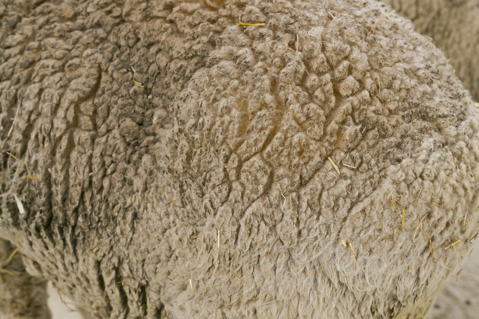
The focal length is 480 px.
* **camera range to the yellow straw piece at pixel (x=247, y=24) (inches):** 28.5
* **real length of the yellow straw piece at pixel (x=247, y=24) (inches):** 1.6
